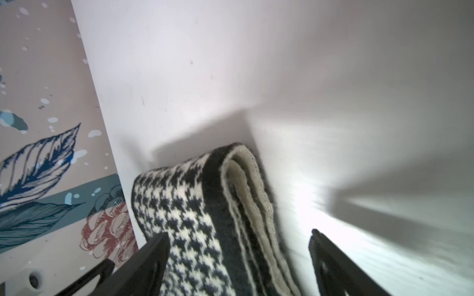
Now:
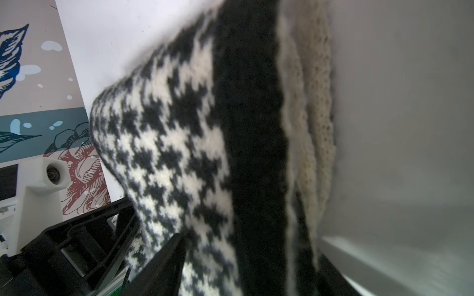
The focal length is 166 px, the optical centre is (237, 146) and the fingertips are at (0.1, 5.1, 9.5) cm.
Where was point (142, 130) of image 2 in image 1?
[172, 209]
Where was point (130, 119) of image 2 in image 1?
[165, 203]
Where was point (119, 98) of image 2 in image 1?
[158, 190]
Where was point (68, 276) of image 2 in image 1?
out of view
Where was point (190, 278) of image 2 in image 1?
out of view
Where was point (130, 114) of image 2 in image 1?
[165, 200]
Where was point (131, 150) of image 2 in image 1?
[165, 219]
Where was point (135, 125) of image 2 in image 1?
[168, 206]
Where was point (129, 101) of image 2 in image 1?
[164, 194]
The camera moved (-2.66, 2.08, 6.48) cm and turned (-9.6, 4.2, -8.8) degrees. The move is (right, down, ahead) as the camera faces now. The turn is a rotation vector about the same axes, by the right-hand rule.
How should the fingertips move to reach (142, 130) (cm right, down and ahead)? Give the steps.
Same point in image 1: (172, 209)
Lens distortion: small, but non-square pixels can throw off triangulation
Depth by eye ≈ 8.5 cm
Right of the camera = (x − centre x) × depth / focal length = (142 − 237) × 8.5 / 166 = -4.9 cm
Down from the camera = (y − centre y) × depth / focal length = (130 − 146) × 8.5 / 166 = -0.8 cm
From the fingertips = (right, down, depth) − fingertips = (-4.9, -0.8, 8.5) − (0.1, 5.1, 9.5) = (-5.0, -5.9, -1.0) cm
Between the fingers? no
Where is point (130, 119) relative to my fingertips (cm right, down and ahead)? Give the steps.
Same point in image 1: (165, 203)
Lens distortion: small, but non-square pixels can throw off triangulation
Depth by eye ≈ 8.8 cm
Right of the camera = (x − centre x) × depth / focal length = (130 − 237) × 8.8 / 166 = -5.7 cm
Down from the camera = (y − centre y) × depth / focal length = (119 − 146) × 8.8 / 166 = -1.4 cm
From the fingertips = (right, down, depth) − fingertips = (-5.7, -1.4, 8.8) − (0.1, 5.1, 9.5) = (-5.8, -6.5, -0.7) cm
Between the fingers? no
